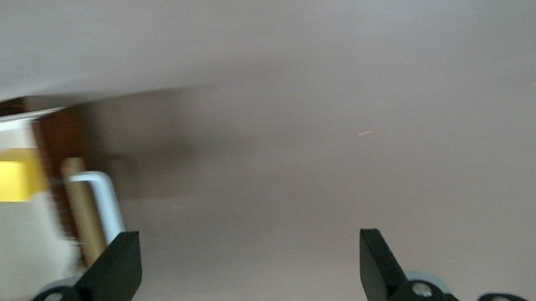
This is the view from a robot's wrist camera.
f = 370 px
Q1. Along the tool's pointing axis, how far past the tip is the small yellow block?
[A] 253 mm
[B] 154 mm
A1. [A] 253 mm

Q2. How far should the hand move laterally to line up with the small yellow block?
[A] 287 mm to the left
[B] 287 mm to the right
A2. [A] 287 mm to the left

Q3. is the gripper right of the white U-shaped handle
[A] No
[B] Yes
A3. [B] Yes

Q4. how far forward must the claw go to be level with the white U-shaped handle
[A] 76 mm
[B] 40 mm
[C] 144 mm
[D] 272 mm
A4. [D] 272 mm

